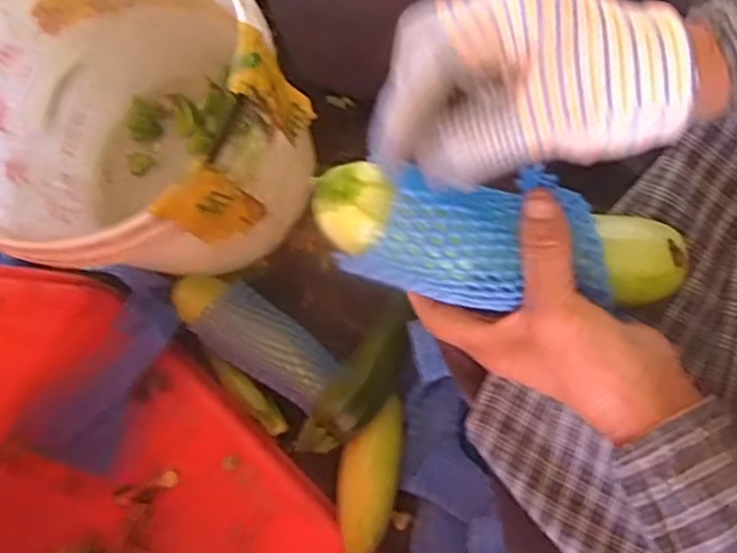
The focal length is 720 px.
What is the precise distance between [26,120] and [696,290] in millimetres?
576

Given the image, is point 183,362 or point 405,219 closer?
point 405,219

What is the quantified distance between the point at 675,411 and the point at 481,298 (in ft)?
0.364

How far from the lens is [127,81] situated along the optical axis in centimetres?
73.3

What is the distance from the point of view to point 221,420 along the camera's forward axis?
70.4 centimetres

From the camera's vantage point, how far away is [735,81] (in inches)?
11.34

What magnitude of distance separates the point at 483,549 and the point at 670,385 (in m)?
0.297

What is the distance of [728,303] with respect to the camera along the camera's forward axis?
398 millimetres

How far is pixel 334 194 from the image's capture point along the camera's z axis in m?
0.345

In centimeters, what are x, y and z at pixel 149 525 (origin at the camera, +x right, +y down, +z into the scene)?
(-19.2, 22.4, 69.9)

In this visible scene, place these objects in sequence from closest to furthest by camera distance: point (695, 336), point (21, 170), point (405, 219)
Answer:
1. point (405, 219)
2. point (695, 336)
3. point (21, 170)

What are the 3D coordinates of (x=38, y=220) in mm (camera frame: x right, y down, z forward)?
(-267, -48, 635)

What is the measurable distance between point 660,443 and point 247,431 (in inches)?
17.73

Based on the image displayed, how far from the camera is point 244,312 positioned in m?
0.682

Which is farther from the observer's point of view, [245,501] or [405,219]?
[245,501]

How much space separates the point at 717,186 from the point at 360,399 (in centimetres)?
36.2

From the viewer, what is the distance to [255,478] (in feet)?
2.249

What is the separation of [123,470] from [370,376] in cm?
24.2

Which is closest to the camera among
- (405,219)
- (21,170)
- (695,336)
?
(405,219)

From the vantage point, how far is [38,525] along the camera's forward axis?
76.5 centimetres

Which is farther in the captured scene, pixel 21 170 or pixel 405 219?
pixel 21 170

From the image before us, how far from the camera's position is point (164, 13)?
0.684m

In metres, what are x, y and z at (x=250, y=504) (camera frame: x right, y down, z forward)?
(-0.102, 0.206, 0.685)
